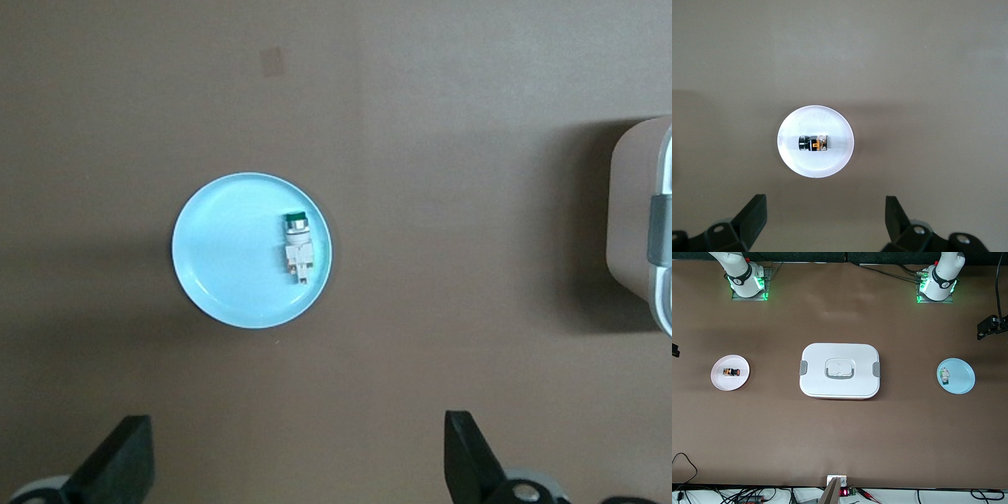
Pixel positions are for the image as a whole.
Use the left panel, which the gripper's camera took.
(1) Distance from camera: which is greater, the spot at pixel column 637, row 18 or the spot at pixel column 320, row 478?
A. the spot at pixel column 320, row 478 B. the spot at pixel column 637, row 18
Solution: A.
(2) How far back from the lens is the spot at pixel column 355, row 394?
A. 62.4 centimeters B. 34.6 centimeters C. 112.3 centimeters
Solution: A.
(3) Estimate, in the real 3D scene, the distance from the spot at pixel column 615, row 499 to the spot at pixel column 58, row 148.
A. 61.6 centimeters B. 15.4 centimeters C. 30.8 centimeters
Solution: A.
